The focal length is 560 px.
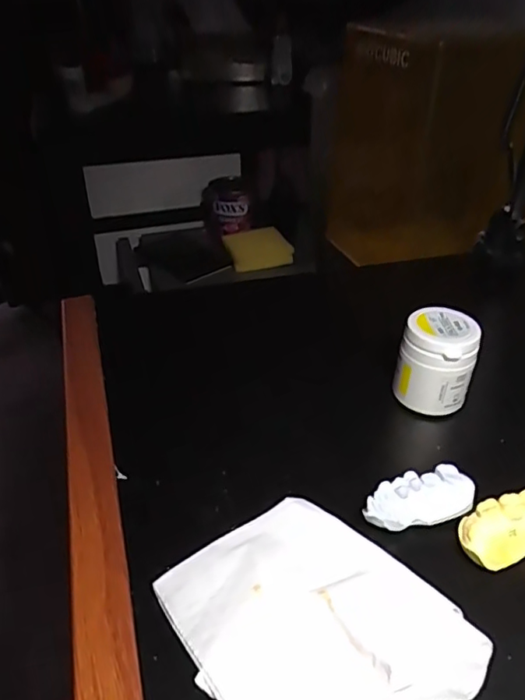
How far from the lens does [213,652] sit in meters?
0.220

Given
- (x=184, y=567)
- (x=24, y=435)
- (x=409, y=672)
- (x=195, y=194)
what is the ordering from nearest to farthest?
1. (x=409, y=672)
2. (x=184, y=567)
3. (x=195, y=194)
4. (x=24, y=435)

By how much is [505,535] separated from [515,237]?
351 millimetres

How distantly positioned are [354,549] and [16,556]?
125.2 cm

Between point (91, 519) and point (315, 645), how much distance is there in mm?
121

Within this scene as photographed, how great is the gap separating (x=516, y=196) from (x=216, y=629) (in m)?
0.448

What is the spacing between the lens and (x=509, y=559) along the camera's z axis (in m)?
0.256

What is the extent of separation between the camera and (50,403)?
1.718 meters

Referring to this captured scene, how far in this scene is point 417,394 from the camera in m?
0.336

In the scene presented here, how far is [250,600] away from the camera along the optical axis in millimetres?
234

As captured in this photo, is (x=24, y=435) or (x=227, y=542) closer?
(x=227, y=542)

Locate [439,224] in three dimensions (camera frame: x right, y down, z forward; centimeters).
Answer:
(26.3, -18.6, 83.3)

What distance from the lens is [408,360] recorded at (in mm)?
336

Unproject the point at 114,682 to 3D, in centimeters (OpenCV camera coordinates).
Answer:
(-5.6, 12.6, 21.2)

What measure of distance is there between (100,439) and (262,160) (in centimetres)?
96.4

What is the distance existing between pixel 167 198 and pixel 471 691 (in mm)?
1141

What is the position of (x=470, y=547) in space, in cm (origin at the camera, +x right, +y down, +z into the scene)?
(9.4, 8.9, 25.4)

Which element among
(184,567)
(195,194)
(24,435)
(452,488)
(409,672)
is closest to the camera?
(409,672)

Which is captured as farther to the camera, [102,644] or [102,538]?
[102,538]

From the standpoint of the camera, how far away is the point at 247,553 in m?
0.252

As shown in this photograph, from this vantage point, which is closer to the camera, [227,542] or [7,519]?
[227,542]

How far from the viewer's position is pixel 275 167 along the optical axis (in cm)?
114.8

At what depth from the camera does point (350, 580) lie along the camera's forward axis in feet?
0.797
